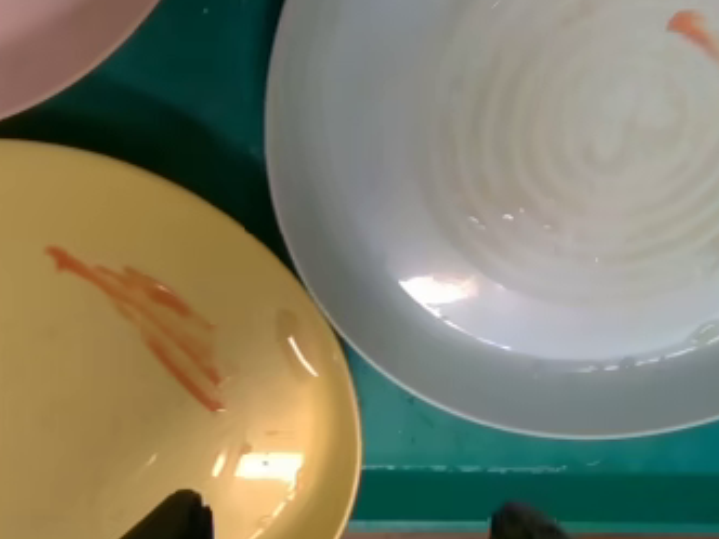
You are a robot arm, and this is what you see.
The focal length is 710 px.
What's the distance from my viewpoint to the yellow plate near [27, 386]? Answer: 22.0 centimetres
What's the distance from my viewpoint to the white plate near [609, 148]? Answer: 18.7 centimetres
What's the distance from my viewpoint to the pale mint-blue plate near [652, 146]? Answer: 18.6 centimetres
What's the distance from my viewpoint to pixel [477, 42]? Answer: 17.4 centimetres
What's the distance from my viewpoint to pixel [466, 429]? Answer: 24.3 centimetres
What's the distance from my viewpoint to pixel [334, 7]? Answer: 16.4 centimetres
Roughly how far is the yellow plate near [27, 386] from the white plate near [609, 148] in the actual scene? Answer: 18.7 centimetres
Can you tell how far pixel [1, 527] is from the camera? Answer: 24.4 centimetres
